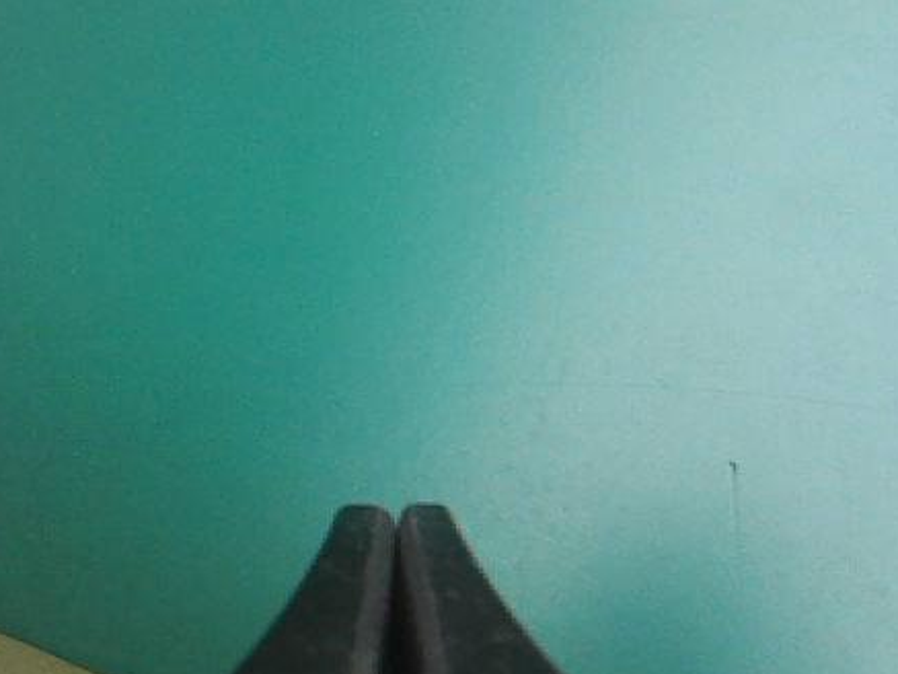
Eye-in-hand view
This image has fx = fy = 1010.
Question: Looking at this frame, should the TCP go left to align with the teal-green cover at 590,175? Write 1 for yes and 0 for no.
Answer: 0

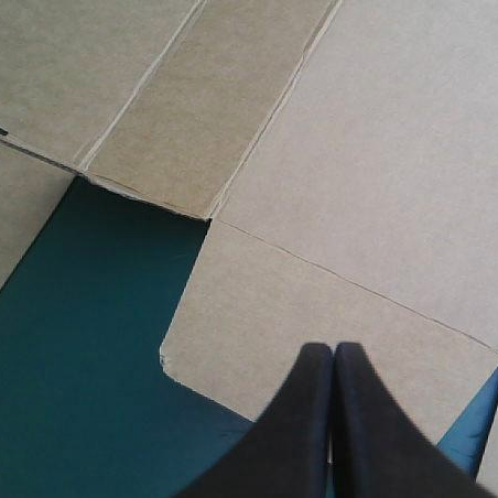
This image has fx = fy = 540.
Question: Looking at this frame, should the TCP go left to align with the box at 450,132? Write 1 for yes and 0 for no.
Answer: 0

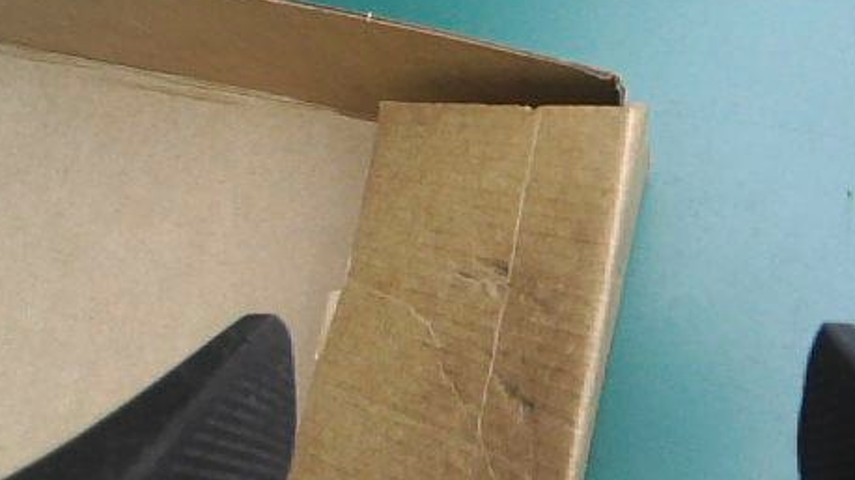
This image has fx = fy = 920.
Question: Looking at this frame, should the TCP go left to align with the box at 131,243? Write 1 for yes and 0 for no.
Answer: 1

